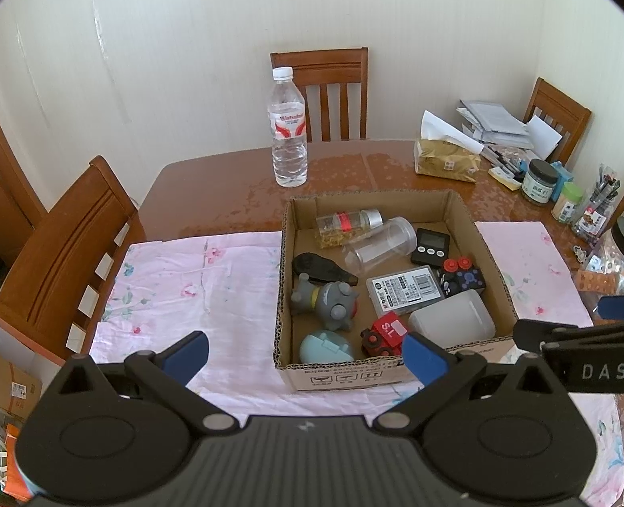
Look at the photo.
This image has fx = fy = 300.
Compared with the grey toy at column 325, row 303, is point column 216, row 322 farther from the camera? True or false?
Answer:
true
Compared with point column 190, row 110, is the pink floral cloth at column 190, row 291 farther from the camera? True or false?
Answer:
false
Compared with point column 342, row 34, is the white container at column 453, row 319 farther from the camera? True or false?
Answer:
false
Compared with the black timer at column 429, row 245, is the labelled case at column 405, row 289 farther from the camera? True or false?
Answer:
false
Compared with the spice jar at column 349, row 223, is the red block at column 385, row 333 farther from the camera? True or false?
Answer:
false
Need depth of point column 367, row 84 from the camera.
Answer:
111.6 cm
